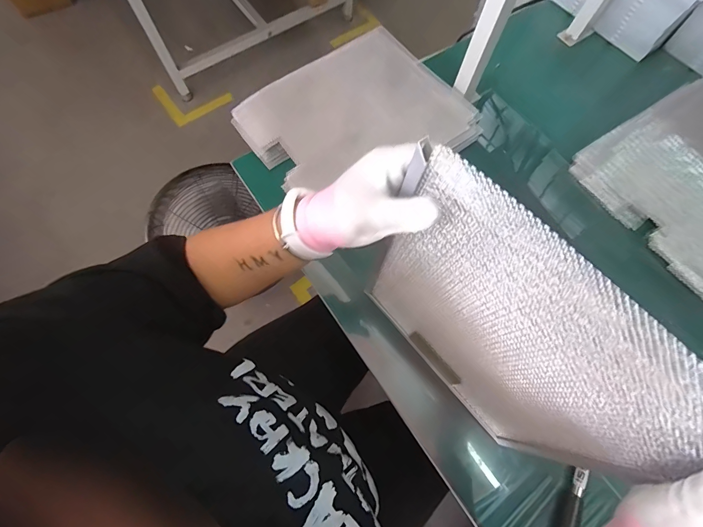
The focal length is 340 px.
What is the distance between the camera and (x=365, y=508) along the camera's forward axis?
0.977 ft

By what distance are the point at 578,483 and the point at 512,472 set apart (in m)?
0.75

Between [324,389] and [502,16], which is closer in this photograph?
[502,16]

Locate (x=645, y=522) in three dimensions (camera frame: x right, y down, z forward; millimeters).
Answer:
(184, 162, 211)

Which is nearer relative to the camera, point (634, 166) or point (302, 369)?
point (634, 166)

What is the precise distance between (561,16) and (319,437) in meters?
0.90

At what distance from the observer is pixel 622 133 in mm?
559

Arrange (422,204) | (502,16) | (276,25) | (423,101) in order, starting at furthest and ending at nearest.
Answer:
1. (276,25)
2. (423,101)
3. (502,16)
4. (422,204)

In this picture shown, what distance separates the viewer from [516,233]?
41.3 cm

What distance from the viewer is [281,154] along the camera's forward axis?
59.9cm

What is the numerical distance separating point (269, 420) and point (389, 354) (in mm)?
501

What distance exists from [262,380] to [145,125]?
1642 millimetres

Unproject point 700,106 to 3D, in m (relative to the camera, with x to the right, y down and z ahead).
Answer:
(0.558, -0.251, 0.542)

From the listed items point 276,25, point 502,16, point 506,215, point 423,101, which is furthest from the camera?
point 276,25

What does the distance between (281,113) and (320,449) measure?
21.50 inches

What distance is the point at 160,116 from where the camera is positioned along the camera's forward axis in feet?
5.06

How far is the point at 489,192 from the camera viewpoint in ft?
1.35

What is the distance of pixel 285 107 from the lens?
0.61 meters

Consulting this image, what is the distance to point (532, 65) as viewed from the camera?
2.483 feet

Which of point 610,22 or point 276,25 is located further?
point 276,25

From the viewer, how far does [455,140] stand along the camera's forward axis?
581 millimetres

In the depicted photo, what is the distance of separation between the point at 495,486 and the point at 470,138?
3.537 feet

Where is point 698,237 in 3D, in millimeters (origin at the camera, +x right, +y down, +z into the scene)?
(524, -39, 510)
